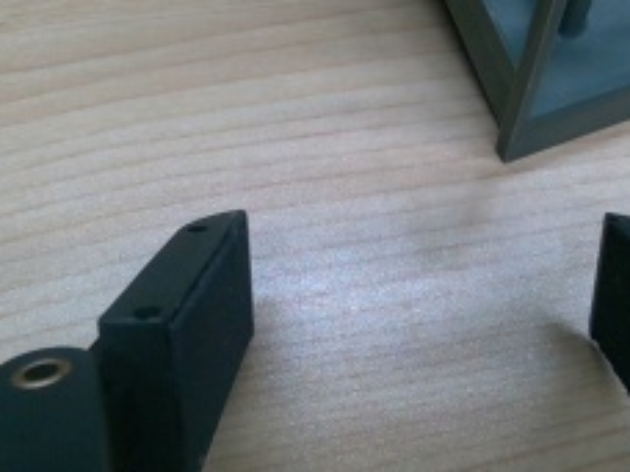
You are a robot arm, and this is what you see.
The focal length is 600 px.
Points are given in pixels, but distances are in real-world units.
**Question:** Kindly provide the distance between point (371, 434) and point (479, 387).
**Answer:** ~20 mm.

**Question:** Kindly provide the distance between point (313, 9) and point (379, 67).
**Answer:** ~25 mm.

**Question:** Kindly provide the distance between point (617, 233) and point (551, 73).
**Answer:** ~46 mm.

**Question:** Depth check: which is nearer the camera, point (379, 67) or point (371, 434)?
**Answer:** Point (371, 434).

